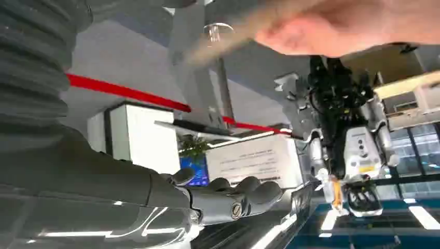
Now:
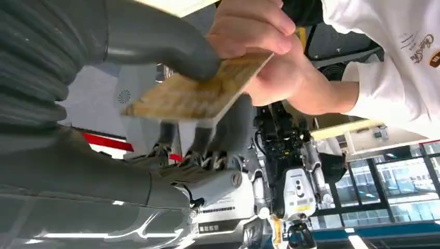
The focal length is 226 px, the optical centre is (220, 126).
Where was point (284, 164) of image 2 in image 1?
[344, 123]
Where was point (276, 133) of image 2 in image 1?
[333, 91]
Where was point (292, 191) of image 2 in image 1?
[354, 151]
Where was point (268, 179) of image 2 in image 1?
[325, 139]
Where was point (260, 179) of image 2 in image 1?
[317, 140]
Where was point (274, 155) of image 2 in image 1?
[332, 114]
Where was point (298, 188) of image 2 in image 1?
[361, 147]
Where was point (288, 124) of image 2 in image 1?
[347, 81]
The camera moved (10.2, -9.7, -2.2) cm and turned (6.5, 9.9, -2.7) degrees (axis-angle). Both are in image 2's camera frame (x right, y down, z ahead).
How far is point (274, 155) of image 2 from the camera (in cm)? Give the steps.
Same point in image 1: (332, 114)
Lens distortion: small
With the camera's turn undone = (332, 114) rotated by (-6.5, -9.9, 2.7) degrees = (287, 144)
Disparity in x = 287 − 274 = 13 px
Pixels from centre = 287 − 220 = 67 px
Depth = (focal length × move right − pixels from centre × move ahead) ÷ disparity = (226 × 10.2 − 67 × (-2.2)) ÷ 13 = (2305.2 − (-147.4)) ÷ 13 = 2452.6 ÷ 13 = 188.7 cm
